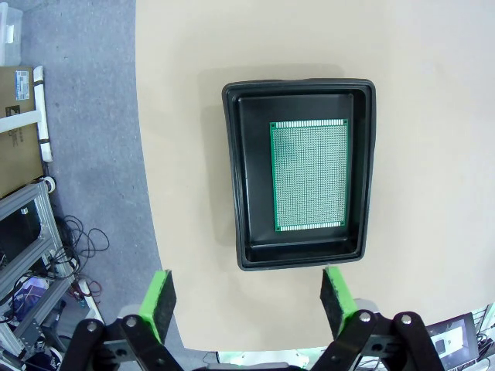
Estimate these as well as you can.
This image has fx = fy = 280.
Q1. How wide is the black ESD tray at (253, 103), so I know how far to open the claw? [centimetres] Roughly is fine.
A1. 13 centimetres

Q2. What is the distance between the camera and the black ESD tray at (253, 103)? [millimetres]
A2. 256 millimetres

